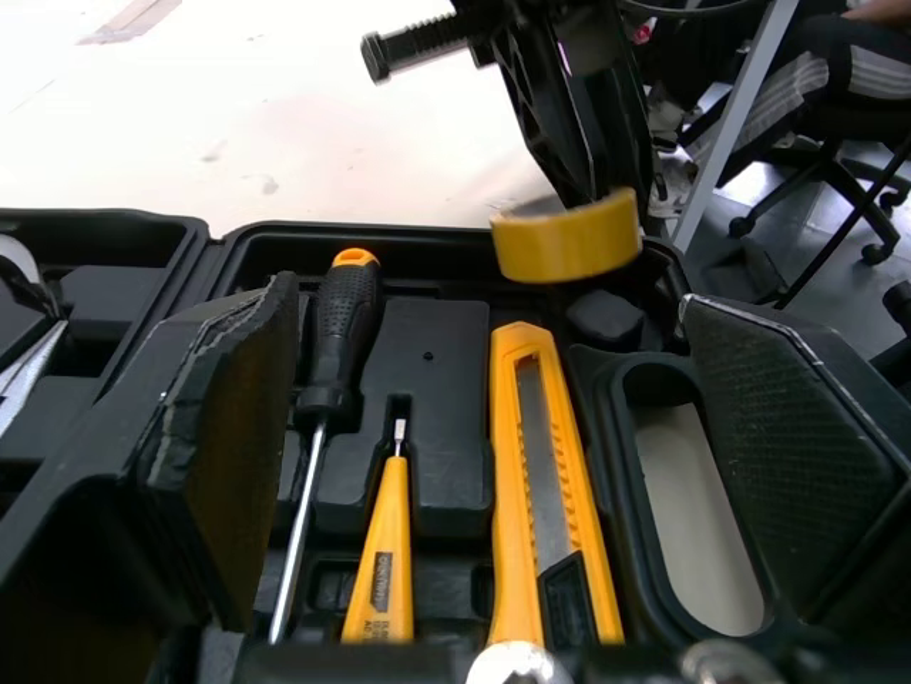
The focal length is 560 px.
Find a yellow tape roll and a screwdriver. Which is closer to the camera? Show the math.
Yellow tape roll: pixel (580, 242), depth ~ 18.0 cm
Screwdriver: pixel (349, 288), depth ~ 21.0 cm
Comparison: 18.0 < 21.0
Answer: yellow tape roll
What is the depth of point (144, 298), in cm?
20.8
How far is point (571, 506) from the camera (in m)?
0.16
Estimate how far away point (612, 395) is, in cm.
17.5
